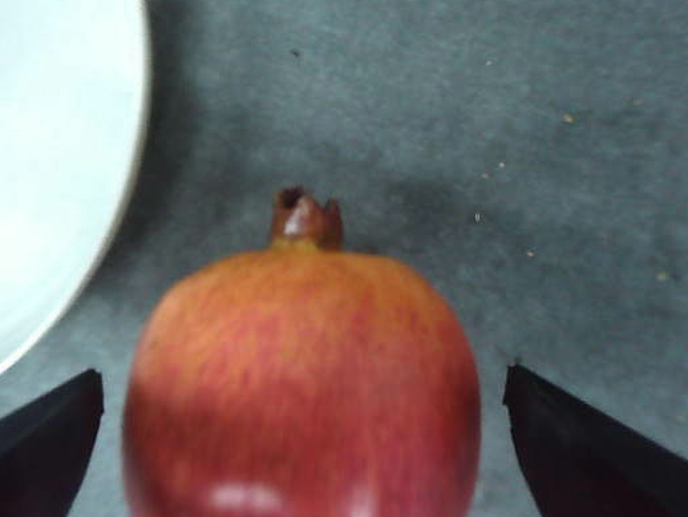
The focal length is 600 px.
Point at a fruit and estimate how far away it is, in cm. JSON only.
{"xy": [300, 431], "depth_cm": 9.7}
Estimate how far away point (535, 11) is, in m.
0.154
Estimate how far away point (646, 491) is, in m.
0.081
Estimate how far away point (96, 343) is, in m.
0.185
